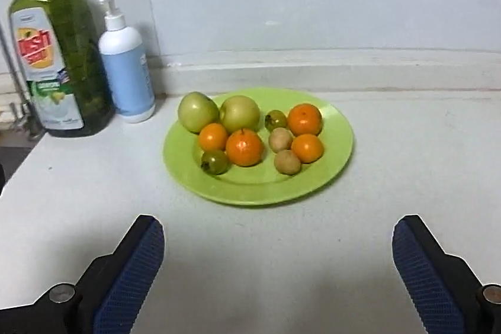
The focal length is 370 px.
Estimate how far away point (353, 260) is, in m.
0.30
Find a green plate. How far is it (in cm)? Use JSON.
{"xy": [258, 185], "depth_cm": 37.1}
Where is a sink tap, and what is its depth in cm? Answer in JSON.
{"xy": [31, 121], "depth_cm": 48.9}
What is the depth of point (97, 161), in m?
0.43
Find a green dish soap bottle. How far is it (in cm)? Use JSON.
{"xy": [54, 32], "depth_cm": 38.5}
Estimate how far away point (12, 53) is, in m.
0.52
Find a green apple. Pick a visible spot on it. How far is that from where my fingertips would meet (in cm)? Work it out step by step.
Where the fingertips would meet: at (282, 219), depth ≈ 12.9 cm
Green apple: at (199, 110), depth ≈ 42.8 cm
Ahead = object depth - fingertip depth = 42.8 - 12.9 = 29.9 cm
Right of the fingertips ≈ -9.6 cm
Down from the fingertips ≈ -4.6 cm
Total distance = sqrt(ahead^2 + right^2 + down^2) = sqrt(29.9^2 + (-9.6)^2 + (-4.6)^2) = 31.7 cm
